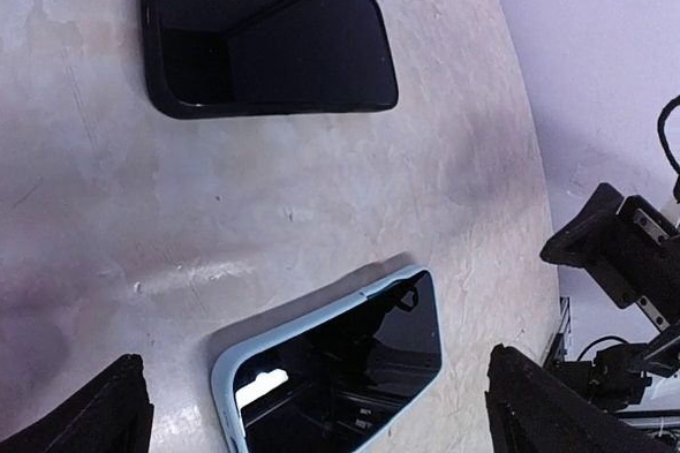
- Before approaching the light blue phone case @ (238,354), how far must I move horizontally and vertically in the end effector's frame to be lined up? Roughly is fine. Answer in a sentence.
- Shift 3 cm left and 3 cm down.
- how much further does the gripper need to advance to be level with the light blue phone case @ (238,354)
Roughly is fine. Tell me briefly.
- 3 cm along the approach axis.
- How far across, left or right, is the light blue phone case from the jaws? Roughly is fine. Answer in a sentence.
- It comes to 3 cm left.
